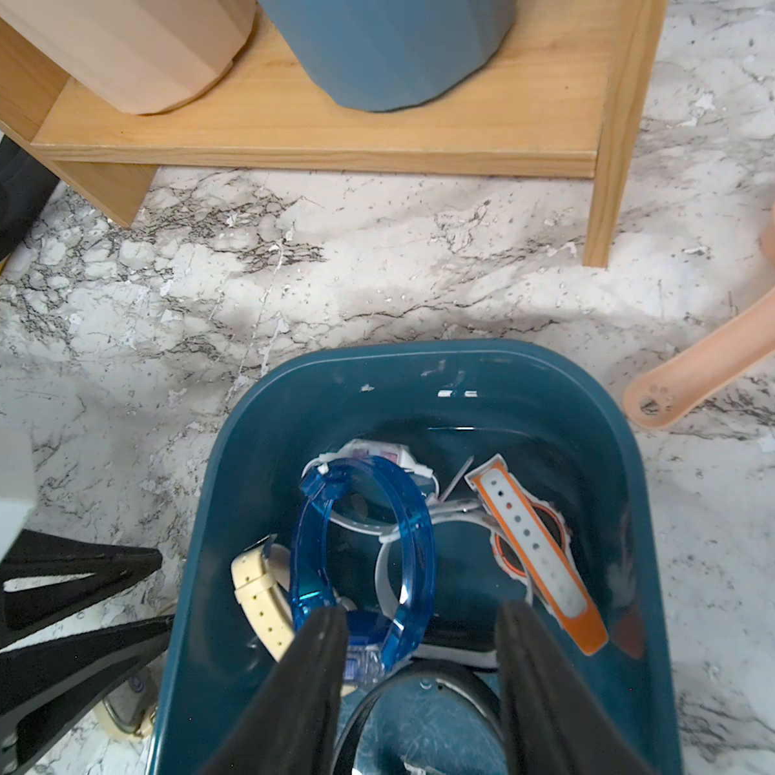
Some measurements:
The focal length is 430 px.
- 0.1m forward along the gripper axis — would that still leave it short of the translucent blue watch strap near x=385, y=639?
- Nope
